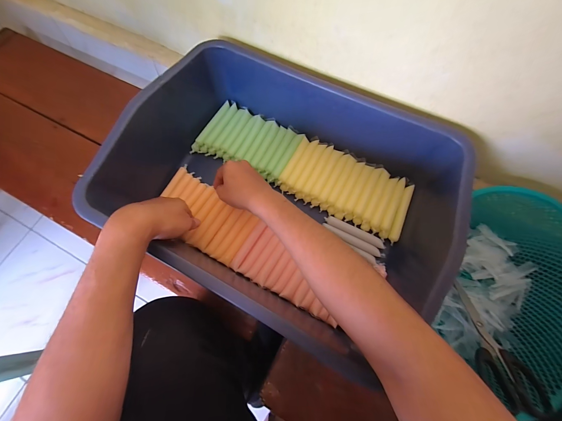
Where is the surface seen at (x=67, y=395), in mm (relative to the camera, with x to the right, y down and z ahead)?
(-177, 154, 206)

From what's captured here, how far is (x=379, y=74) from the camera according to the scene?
0.376m

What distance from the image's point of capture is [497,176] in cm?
42.6

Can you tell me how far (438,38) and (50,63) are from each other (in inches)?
34.26

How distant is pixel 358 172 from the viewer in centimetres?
47.4

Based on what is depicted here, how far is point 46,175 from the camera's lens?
1.672ft

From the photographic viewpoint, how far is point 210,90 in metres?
0.486

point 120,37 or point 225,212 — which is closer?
point 225,212

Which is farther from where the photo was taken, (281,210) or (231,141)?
(231,141)

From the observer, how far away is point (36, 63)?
62.8 centimetres

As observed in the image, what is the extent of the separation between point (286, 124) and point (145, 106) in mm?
254

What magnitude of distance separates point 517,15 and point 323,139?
28.8 centimetres

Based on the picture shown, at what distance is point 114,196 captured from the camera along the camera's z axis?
0.387 metres

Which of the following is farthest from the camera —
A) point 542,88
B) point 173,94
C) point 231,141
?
point 231,141

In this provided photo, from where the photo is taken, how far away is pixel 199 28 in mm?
470

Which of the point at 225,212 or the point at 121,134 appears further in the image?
the point at 225,212

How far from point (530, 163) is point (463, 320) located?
0.273 meters

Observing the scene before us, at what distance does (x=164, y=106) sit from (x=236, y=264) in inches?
11.77

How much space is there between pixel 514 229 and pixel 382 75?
0.342 metres

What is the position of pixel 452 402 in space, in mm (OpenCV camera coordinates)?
(125, 140, 180)

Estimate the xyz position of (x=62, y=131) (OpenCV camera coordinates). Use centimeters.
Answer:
(-48.1, -17.4, 54.6)

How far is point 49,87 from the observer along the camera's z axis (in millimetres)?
599

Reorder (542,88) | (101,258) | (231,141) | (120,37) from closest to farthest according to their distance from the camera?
(101,258) < (542,88) < (231,141) < (120,37)
